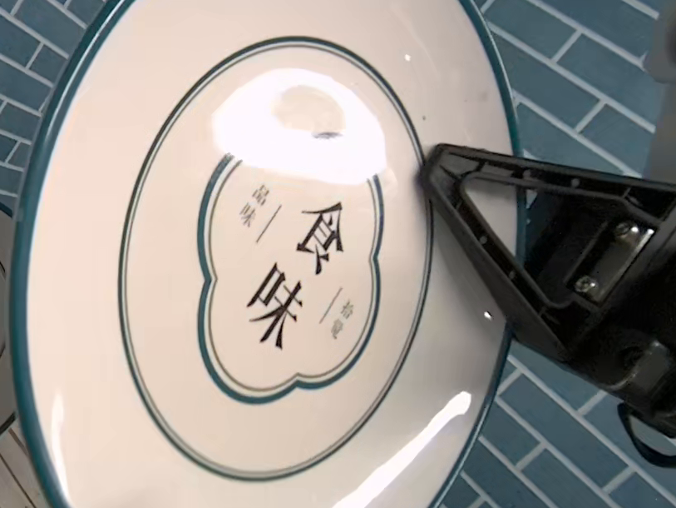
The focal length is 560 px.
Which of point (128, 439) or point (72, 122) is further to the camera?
point (128, 439)

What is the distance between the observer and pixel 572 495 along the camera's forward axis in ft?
2.276

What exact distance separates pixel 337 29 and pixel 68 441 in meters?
0.126

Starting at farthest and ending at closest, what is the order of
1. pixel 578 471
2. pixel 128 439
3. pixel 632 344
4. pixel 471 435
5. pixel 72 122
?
1. pixel 578 471
2. pixel 471 435
3. pixel 632 344
4. pixel 128 439
5. pixel 72 122

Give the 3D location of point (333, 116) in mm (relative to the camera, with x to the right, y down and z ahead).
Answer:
(-3, -38, 177)

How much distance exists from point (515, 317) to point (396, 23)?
106 millimetres

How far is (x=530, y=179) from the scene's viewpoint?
22.2cm

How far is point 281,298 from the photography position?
6.75 inches

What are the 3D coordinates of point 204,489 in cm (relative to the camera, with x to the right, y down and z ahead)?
(-3.6, 6.0, 15.0)

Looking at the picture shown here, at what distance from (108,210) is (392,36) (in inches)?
4.26

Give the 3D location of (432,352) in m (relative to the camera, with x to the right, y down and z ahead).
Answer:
(0.030, 0.034, 0.224)

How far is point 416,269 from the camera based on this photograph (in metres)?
0.217

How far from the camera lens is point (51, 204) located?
0.100 m

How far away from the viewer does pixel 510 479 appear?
70.1 cm

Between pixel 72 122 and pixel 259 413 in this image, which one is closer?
pixel 72 122

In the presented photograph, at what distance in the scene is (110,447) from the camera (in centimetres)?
12.1

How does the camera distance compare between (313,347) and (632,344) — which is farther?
(632,344)

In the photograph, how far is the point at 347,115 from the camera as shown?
18.1 cm

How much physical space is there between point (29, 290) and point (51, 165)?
23 mm

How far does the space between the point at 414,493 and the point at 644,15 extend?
638 mm

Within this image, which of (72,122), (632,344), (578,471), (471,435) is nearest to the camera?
(72,122)

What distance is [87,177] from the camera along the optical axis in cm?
10.8

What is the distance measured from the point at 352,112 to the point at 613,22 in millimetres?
619
